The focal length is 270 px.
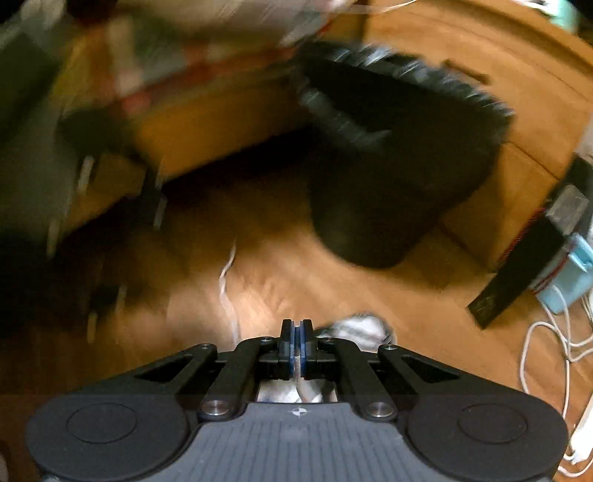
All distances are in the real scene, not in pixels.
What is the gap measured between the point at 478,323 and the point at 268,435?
1.475 ft

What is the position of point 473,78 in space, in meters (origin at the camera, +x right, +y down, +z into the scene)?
(0.286, -0.297, 0.301)

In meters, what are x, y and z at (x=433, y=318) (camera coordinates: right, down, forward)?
(0.208, 0.086, 0.377)

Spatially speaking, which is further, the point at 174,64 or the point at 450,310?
the point at 450,310

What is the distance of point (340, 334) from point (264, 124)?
374 millimetres

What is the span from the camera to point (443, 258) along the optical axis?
0.462 m

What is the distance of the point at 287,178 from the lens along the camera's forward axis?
0.564m

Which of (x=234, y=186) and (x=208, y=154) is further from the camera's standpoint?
(x=234, y=186)

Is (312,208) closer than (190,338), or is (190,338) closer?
(190,338)

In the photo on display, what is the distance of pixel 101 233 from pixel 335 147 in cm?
44.0

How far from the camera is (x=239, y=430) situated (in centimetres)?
4.5

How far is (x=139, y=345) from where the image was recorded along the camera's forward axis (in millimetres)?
306

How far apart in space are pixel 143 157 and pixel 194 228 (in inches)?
12.42

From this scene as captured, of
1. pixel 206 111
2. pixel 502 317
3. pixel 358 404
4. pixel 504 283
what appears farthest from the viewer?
pixel 502 317

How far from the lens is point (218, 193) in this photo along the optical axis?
20.15 inches

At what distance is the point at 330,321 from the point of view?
0.362 meters

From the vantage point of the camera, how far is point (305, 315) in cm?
36.5

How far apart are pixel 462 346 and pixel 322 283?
0.240 metres

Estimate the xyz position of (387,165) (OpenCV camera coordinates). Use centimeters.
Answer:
(8.8, -9.3, 24.5)

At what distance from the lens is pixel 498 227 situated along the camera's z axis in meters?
0.396

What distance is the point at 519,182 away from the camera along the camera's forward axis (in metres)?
0.328

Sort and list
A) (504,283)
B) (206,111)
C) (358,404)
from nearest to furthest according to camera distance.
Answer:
1. (358,404)
2. (504,283)
3. (206,111)

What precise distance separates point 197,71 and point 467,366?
56.6 cm
